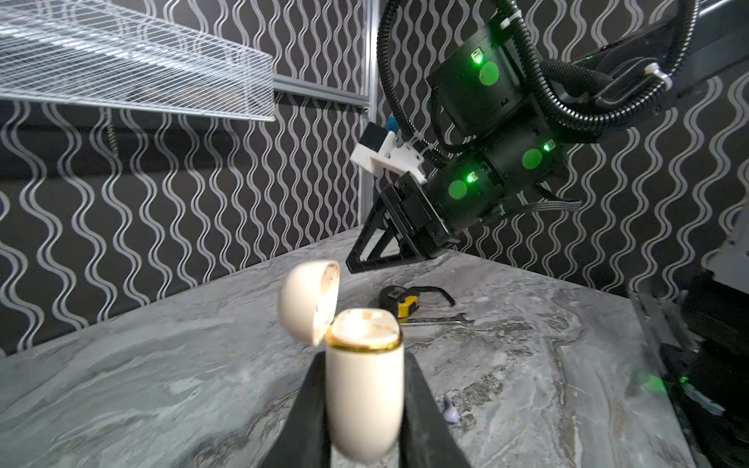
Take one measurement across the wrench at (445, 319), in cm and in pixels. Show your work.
Real size ≈ 12.3 cm
Endpoints: (405, 318), (474, 320)
Size in pixels = √((474 − 405)² + (320 − 318)²) = 69 px
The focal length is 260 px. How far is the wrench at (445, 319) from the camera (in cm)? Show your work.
Distance from the camera = focal length × real size / size in pixels = 260 × 12.3 / 69 = 46.3 cm
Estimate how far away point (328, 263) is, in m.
0.084
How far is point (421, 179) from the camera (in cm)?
25.9
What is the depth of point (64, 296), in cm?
41.0
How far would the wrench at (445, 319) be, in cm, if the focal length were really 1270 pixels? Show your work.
Distance from the camera = focal length × real size / size in pixels = 1270 × 12.3 / 69 = 226.4 cm
